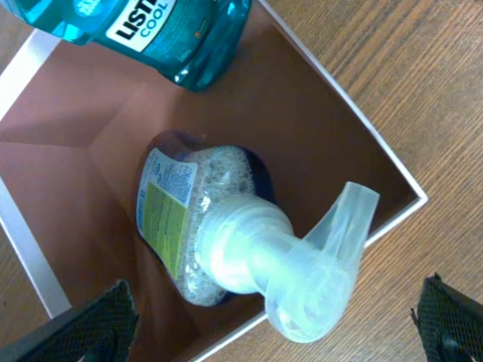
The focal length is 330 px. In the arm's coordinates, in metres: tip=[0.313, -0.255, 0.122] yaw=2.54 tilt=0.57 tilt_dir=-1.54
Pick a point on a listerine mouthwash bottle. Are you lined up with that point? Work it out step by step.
Listerine mouthwash bottle: at (178, 34)
Where the gripper would land: (289, 284)
Offset right in the picture: about -0.084 m
Offset up in the picture: about 0.115 m
Picture right, in the arm's axes = (cos(yaw), sin(yaw)) = (cos(2.54), sin(2.54)) = (-0.824, 0.566)
Picture up, in the arm's axes = (-sin(yaw), cos(yaw)) = (-0.566, -0.824)
Move = offset right * picture right + offset up * picture up = -0.084 * (-0.824, 0.566) + 0.115 * (-0.566, -0.824) = (0.004, -0.142) m
New position = tip + move = (0.313, -0.255) + (0.004, -0.142) = (0.317, -0.397) m
Length of the move = sqrt(0.004^2 + (-0.142)^2) = 0.142 m
Lined up (within 0.02 m)? 0.142 >= 0.02, so no
